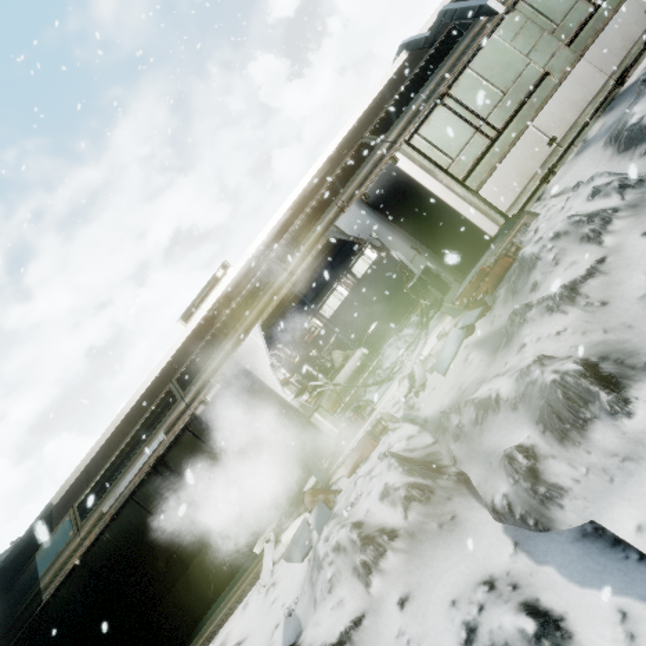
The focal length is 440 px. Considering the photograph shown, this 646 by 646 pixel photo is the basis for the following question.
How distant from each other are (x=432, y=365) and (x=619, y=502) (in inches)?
150

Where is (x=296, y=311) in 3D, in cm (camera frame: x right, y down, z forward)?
(-108, -44, 1742)

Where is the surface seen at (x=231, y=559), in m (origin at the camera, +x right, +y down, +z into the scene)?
(-1.84, 4.72, 8.79)

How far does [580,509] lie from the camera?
4.09m

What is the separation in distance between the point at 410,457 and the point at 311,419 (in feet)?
10.8

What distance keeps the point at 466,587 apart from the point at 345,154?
1009 centimetres

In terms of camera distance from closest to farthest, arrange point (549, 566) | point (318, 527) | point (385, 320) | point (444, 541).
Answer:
point (549, 566) < point (444, 541) < point (318, 527) < point (385, 320)

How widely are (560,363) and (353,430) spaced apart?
4393 mm

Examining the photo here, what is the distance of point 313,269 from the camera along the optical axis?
16.3 metres

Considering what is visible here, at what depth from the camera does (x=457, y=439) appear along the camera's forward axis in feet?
18.6

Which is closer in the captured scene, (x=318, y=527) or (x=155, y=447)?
(x=318, y=527)

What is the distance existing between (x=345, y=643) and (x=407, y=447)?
261cm

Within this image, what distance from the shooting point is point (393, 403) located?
327 inches

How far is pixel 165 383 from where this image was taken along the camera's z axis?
11115mm

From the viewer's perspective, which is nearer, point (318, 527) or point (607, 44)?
point (318, 527)

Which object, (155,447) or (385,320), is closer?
(155,447)

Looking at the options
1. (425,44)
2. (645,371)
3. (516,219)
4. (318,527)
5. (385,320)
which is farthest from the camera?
(385,320)

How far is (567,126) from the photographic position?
9.48 m

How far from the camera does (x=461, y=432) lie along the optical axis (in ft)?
18.3

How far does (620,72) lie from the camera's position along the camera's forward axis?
31.4ft

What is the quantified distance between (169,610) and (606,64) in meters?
14.3

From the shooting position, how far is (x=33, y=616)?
335 inches

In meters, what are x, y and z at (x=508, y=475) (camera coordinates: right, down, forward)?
(1.82, 1.50, 4.54)
